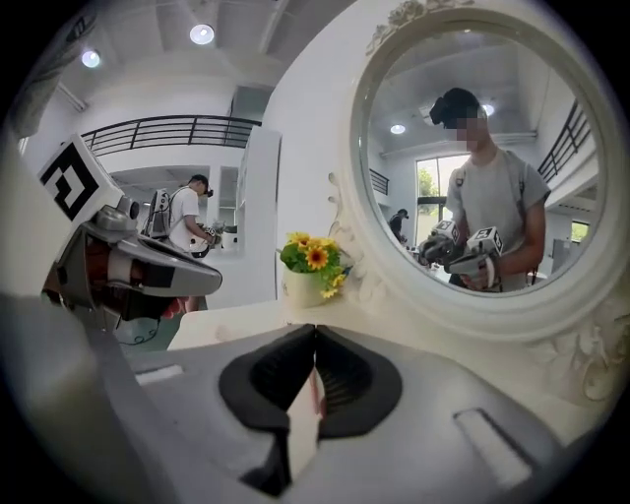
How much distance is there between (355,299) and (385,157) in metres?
0.32

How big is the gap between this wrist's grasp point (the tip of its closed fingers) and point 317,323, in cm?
17.1

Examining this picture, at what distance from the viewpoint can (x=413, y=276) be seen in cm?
20.9

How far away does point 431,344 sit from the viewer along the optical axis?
17.7cm

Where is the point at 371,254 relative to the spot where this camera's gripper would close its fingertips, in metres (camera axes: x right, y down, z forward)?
(0.110, -0.050, 0.161)

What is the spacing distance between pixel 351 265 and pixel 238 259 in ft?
3.65

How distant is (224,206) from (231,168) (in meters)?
0.80

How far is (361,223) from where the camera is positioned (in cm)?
28.2

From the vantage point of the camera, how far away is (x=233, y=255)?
52.48 inches

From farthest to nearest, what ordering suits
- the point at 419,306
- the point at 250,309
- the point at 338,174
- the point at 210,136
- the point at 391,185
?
1. the point at 210,136
2. the point at 250,309
3. the point at 338,174
4. the point at 391,185
5. the point at 419,306

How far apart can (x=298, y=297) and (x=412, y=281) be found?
22.0 centimetres

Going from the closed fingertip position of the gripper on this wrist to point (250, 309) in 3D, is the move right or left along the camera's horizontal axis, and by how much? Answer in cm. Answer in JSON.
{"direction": "left", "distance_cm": 20.8}

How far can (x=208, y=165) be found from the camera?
2.29 metres

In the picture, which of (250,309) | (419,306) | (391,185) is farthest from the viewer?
(250,309)

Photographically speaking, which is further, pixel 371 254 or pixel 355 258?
pixel 355 258

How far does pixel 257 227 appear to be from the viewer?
1120mm

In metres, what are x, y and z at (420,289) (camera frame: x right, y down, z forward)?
(0.156, 0.056, 0.193)

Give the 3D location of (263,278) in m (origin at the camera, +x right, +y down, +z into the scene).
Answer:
(-0.449, 0.214, 1.205)

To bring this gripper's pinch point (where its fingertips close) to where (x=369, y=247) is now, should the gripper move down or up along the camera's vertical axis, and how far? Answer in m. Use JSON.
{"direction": "up", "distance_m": 0.063}

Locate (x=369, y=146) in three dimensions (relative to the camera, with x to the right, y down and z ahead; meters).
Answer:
(0.124, -0.248, 0.291)

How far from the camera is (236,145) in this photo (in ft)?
8.40

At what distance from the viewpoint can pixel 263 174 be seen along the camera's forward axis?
1.07 meters

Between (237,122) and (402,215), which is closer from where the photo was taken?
(402,215)

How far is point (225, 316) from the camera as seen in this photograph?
38.7 cm

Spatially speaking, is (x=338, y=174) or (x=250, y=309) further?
(x=250, y=309)

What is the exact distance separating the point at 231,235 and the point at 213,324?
213.4 centimetres

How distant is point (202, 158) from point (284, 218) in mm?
2865
